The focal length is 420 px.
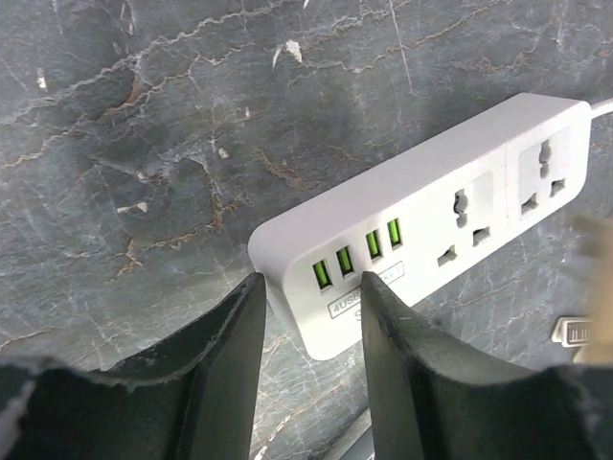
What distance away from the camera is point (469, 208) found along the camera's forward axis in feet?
0.535

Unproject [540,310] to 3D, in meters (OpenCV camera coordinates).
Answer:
(0.162, 0.056, 0.282)

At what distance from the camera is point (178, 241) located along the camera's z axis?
14.4cm

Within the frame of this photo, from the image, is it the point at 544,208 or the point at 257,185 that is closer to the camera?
the point at 257,185

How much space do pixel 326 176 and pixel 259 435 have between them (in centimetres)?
12.6

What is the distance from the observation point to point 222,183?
144 mm

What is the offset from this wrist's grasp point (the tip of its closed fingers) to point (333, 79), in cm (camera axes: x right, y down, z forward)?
(0.8, -7.4, 0.1)

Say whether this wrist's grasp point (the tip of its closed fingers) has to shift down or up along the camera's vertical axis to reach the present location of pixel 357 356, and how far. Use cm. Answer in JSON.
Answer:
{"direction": "down", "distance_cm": 4.5}

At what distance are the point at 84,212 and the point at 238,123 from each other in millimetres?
55

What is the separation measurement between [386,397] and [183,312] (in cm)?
8.9

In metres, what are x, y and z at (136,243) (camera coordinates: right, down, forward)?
(-0.056, 0.005, 0.138)

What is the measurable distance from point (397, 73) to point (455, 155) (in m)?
0.040

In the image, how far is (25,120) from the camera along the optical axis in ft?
0.370

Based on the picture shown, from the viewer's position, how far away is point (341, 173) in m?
0.166

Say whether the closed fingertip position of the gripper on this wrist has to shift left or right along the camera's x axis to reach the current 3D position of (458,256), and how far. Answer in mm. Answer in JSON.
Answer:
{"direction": "right", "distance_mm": 61}

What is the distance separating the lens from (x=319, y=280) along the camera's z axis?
142 mm

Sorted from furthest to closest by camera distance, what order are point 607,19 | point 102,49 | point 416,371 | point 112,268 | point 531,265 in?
point 531,265 → point 607,19 → point 112,268 → point 102,49 → point 416,371

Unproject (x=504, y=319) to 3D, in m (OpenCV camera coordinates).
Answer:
(0.128, 0.058, 0.263)

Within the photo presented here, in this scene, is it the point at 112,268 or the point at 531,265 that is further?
the point at 531,265

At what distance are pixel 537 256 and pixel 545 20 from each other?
0.449ft

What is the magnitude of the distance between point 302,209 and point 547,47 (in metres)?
0.148

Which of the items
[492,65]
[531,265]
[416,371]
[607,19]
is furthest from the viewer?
[531,265]

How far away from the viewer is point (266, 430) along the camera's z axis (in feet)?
0.645

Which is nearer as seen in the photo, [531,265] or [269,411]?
[269,411]

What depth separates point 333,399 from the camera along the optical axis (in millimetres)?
211

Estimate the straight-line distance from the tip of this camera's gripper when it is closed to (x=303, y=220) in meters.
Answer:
0.023

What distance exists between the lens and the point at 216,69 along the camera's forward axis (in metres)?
0.131
